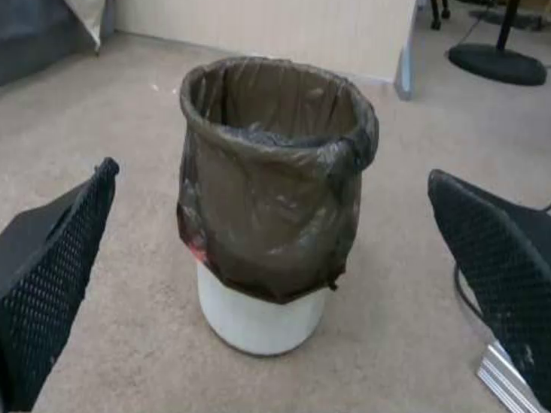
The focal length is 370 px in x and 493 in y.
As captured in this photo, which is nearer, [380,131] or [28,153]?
[28,153]

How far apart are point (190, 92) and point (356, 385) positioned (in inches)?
13.79

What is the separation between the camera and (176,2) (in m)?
1.420

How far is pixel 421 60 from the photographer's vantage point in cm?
168.5

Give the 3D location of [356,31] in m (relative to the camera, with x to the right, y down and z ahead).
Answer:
(0.295, -0.483, 1.357)

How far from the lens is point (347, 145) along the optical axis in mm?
381

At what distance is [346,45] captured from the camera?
1.381m

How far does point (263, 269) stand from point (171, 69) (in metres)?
0.991

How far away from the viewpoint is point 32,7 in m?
1.011

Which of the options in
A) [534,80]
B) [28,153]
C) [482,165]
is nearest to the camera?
[28,153]

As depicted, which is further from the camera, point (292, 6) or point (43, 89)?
point (292, 6)

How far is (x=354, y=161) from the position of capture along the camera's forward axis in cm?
38.6

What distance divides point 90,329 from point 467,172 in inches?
35.66

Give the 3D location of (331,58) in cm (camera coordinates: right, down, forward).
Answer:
(21.2, -42.6, 140.6)

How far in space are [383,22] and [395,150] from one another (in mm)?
504

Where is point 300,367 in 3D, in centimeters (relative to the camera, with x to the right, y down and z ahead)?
(3.1, 15.3, 47.7)

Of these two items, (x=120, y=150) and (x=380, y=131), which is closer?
(x=120, y=150)

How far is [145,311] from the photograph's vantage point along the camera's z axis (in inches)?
19.61

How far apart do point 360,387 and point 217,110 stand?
0.351m

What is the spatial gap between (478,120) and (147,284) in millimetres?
1142

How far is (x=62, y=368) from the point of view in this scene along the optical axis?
1.372 feet

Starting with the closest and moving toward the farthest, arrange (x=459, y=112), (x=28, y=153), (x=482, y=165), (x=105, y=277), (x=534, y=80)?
(x=105, y=277) < (x=28, y=153) < (x=482, y=165) < (x=459, y=112) < (x=534, y=80)

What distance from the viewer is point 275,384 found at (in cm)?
45.2
